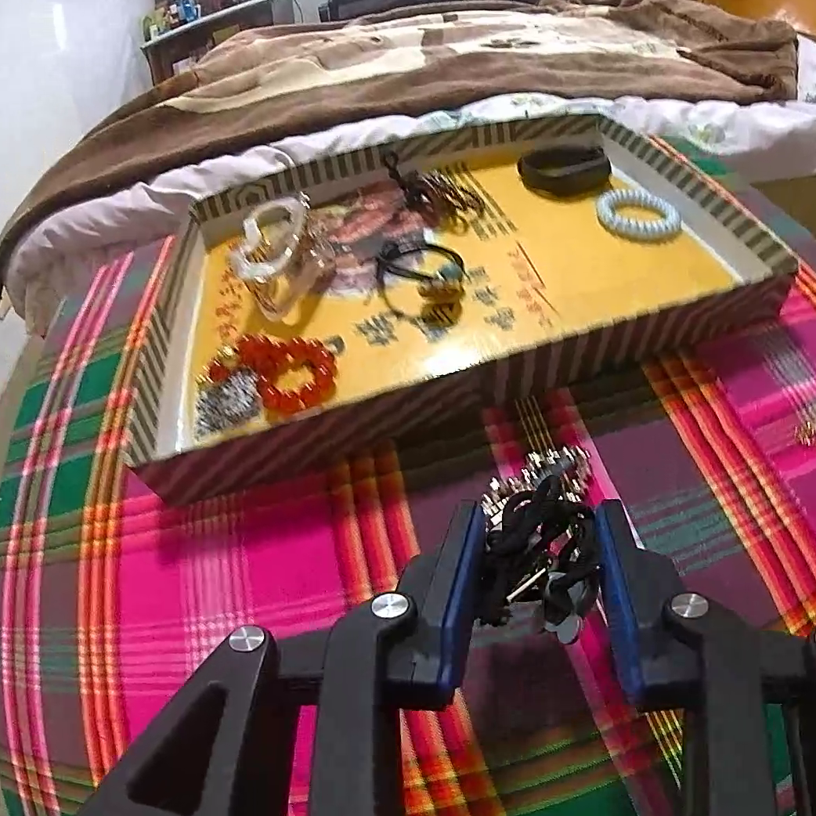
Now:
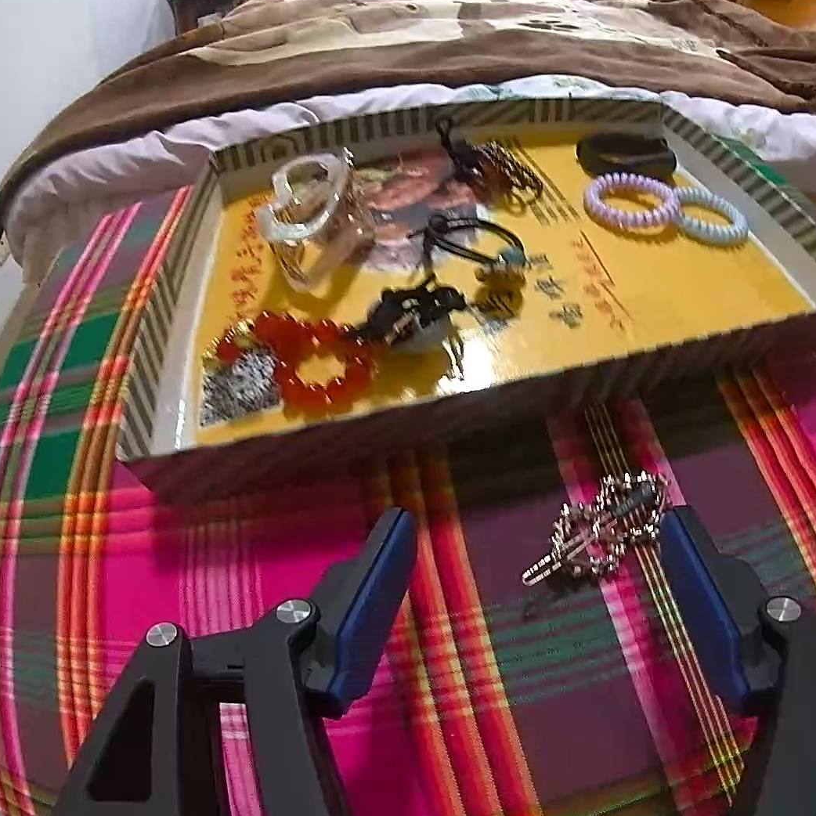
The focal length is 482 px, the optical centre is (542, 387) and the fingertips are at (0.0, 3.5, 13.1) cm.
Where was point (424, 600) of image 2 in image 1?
[379, 571]
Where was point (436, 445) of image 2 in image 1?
[386, 437]
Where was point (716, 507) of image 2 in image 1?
[638, 477]
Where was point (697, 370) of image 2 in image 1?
[617, 355]
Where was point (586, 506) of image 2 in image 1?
[514, 480]
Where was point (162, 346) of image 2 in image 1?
[160, 374]
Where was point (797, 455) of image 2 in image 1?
[722, 424]
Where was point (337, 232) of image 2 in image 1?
[301, 267]
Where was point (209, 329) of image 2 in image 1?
[200, 357]
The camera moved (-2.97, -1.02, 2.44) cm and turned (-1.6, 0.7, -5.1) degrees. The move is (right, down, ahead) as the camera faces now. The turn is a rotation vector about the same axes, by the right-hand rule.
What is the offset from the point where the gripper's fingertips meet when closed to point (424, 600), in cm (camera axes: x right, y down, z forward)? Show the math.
Match in image 1: (379, 571)
Lens distortion: too large to triangulate
Depth ≈ 13.1 cm
Right of the camera ≈ -3.5 cm
Down from the camera ≈ 6.3 cm
From the fingertips = (right, down, depth) - fingertips = (-3.5, 6.3, 13.1) - (0.0, 3.5, 13.1) = (-3.5, 2.8, 0.0) cm
Would closing now pinch that exact spot? no
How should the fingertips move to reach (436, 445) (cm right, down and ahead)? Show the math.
Match in image 1: (386, 437)
Lens distortion: too large to triangulate
Depth ≈ 16.3 cm
Right of the camera = (x - centre x) · depth / focal length = (436 - 542) · 16.3 / 482 = -3.6 cm
Down from the camera = (y - centre y) · depth / focal length = (445 - 387) · 16.3 / 482 = 2.0 cm
From the fingertips = (right, down, depth) - fingertips = (-3.6, 2.0, 16.3) - (0.0, 3.5, 13.1) = (-3.6, -1.5, 3.2) cm
Would closing now pinch that exact spot? no
